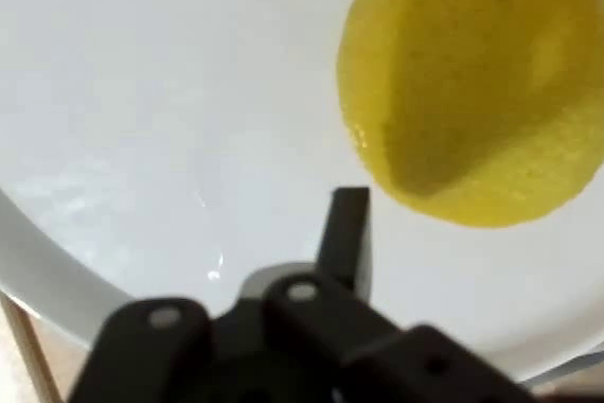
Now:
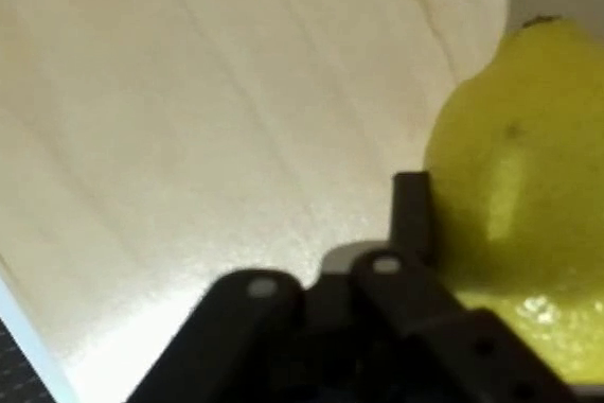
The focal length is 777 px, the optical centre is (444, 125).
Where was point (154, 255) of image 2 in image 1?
out of view
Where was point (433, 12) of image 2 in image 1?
out of view
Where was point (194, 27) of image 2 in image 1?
out of view
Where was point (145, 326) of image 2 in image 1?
out of view
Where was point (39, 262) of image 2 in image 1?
out of view
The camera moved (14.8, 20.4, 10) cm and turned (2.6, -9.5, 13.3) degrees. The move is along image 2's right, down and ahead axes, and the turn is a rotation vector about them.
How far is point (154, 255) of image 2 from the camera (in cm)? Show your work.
Match in image 1: out of view, so can't triangulate
Depth by eye ≈ 22.2 cm
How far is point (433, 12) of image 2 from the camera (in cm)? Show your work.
Match in image 1: out of view, so can't triangulate
Depth by eye ≈ 20.4 cm
